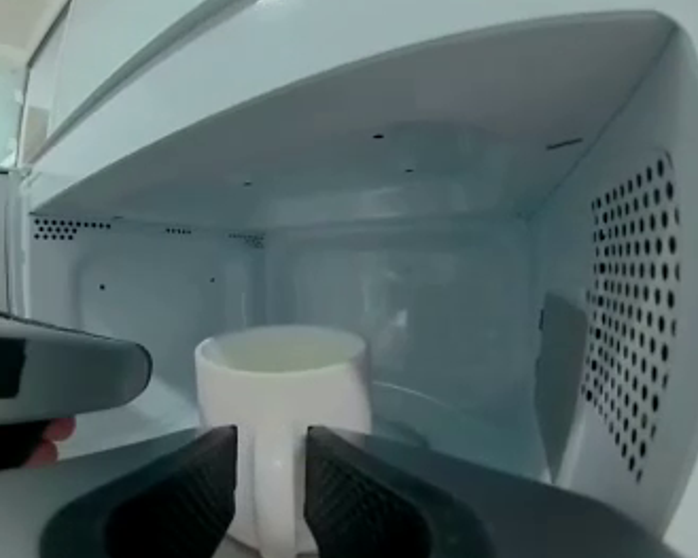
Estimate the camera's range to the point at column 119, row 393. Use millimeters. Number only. 102
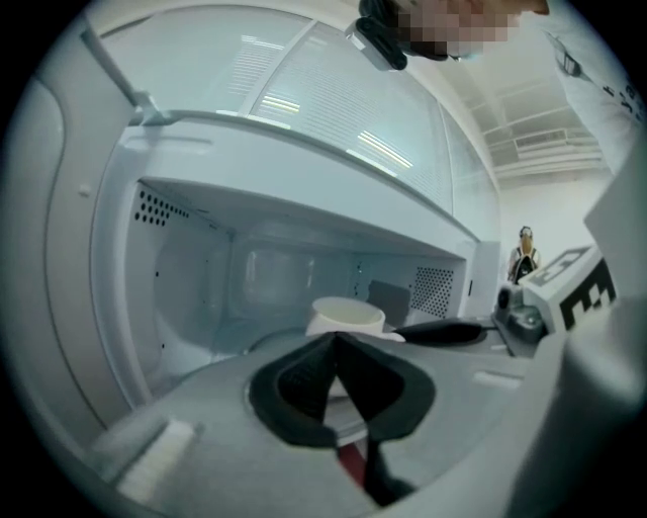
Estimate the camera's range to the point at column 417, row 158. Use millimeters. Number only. 634
